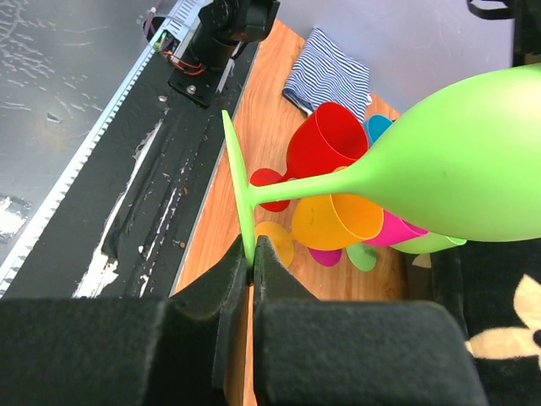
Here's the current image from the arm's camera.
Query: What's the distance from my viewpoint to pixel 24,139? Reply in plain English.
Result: Pixel 24,139 sits 13.7 inches from the camera.
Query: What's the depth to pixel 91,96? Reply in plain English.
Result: The camera is separated from pixel 91,96 by 16.2 inches.
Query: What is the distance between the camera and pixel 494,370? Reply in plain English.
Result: The photo places pixel 494,370 at a depth of 14.9 inches.
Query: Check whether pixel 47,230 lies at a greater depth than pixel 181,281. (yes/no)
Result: no
